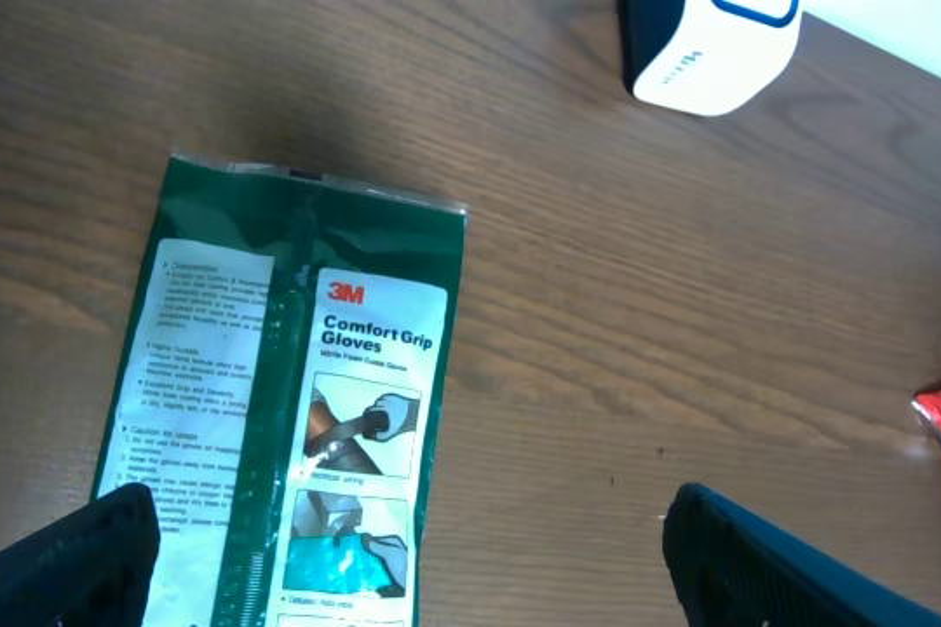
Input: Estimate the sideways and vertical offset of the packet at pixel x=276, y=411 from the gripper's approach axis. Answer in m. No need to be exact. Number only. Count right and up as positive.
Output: (-0.05, -0.07)
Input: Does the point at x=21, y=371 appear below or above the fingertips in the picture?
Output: above
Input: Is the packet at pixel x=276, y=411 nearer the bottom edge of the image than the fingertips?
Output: no
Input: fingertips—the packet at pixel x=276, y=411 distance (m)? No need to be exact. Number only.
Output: 0.15
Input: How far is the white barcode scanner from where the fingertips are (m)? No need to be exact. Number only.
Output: 0.35
